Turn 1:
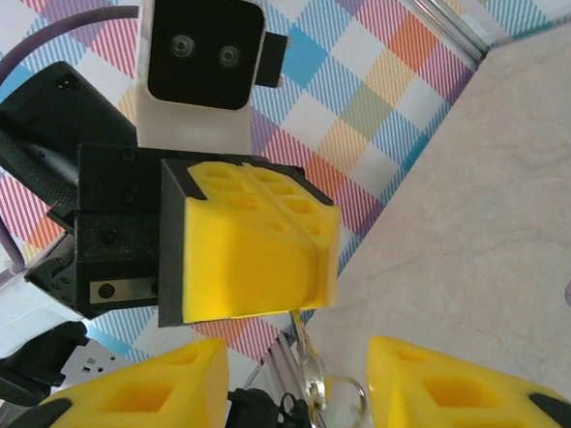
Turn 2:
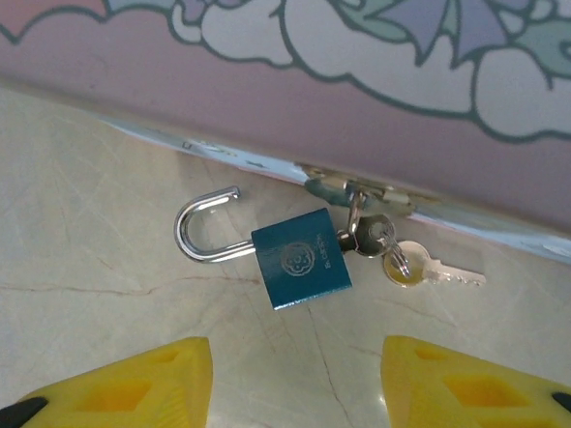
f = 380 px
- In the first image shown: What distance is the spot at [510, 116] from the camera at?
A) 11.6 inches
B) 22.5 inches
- B)
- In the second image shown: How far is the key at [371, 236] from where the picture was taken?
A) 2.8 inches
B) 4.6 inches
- B)
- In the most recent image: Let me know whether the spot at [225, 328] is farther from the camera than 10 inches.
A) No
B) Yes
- A)
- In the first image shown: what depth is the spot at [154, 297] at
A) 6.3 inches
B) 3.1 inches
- A)
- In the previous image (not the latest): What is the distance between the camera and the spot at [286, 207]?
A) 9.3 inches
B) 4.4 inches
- B)
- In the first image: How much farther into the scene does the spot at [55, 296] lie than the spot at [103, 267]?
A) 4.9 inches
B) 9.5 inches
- A)
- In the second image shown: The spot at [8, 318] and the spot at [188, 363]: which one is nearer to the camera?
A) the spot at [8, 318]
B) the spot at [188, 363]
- B)
